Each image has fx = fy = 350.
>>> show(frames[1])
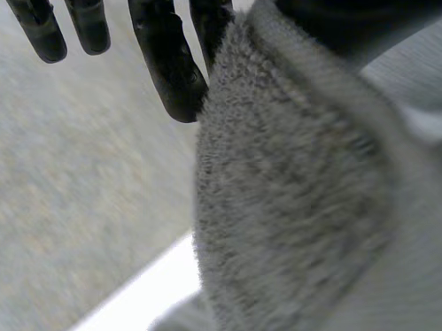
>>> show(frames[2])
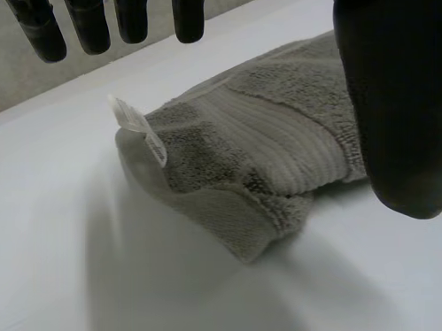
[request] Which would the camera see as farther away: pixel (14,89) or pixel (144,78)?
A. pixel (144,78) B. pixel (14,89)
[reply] B. pixel (14,89)
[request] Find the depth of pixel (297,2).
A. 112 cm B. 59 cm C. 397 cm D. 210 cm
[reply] B. 59 cm
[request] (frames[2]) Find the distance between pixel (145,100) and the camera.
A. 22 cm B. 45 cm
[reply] B. 45 cm
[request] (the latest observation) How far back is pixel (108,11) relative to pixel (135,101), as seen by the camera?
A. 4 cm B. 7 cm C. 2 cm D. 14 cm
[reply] D. 14 cm
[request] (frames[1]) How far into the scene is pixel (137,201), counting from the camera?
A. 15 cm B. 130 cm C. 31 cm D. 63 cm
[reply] D. 63 cm
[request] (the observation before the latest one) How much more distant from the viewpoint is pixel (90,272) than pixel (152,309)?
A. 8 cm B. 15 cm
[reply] A. 8 cm
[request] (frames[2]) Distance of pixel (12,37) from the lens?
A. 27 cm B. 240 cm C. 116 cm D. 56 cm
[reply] D. 56 cm
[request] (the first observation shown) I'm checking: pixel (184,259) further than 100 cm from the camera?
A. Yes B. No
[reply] B. No
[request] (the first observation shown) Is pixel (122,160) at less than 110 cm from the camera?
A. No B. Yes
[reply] B. Yes
